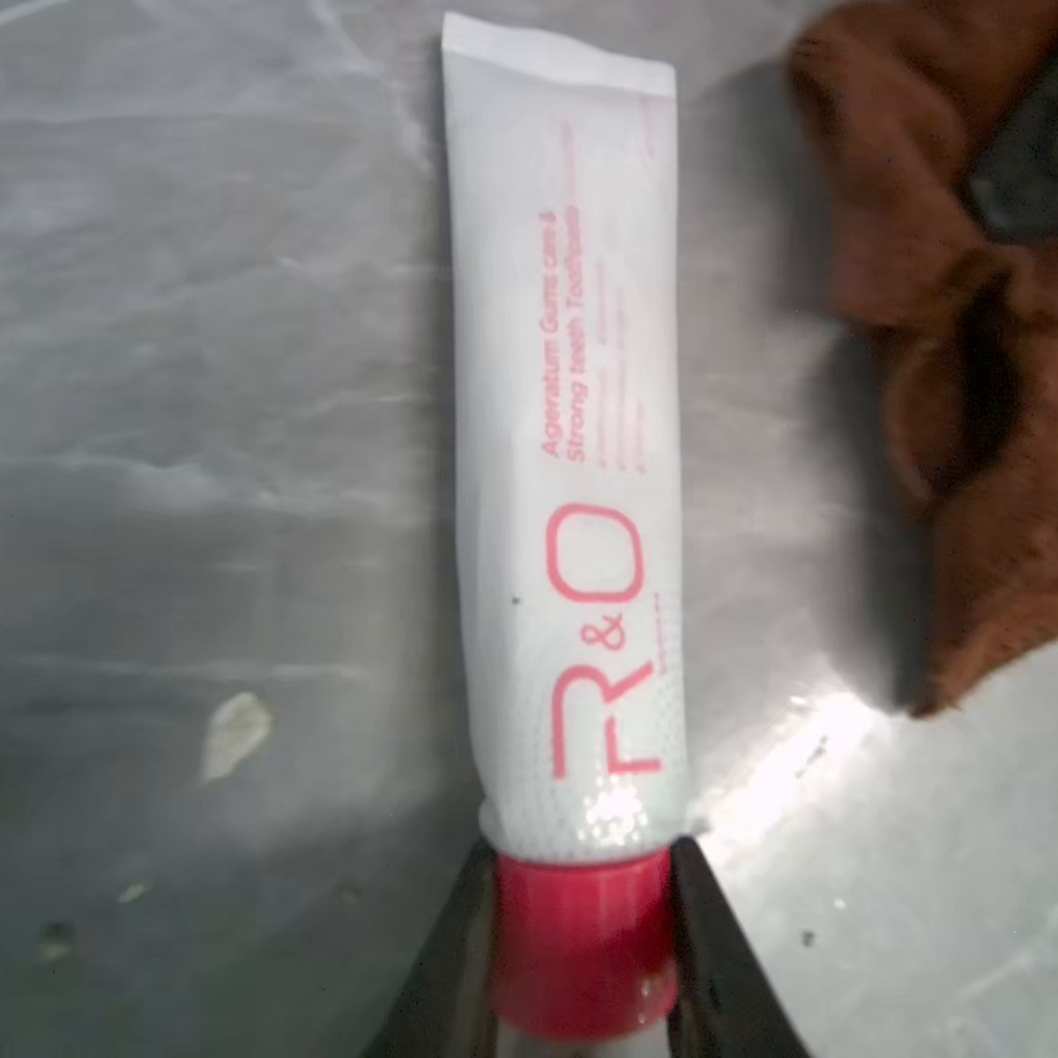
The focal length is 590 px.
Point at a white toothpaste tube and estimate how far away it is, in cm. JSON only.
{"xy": [562, 115], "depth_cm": 11.1}
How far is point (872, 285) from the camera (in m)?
0.11
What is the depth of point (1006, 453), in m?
0.11
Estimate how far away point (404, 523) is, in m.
0.11
